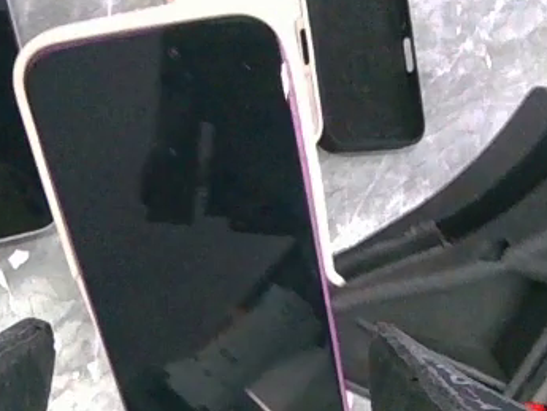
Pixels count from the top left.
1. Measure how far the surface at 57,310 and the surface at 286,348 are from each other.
around 12.1 cm
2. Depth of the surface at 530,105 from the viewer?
around 21.9 cm
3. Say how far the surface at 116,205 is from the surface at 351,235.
around 20.6 cm
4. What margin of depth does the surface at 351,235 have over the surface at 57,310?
around 9.6 cm
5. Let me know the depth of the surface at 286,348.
around 20.1 cm
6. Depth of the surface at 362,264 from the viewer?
around 21.8 cm
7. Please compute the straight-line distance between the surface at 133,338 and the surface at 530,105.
around 14.1 cm
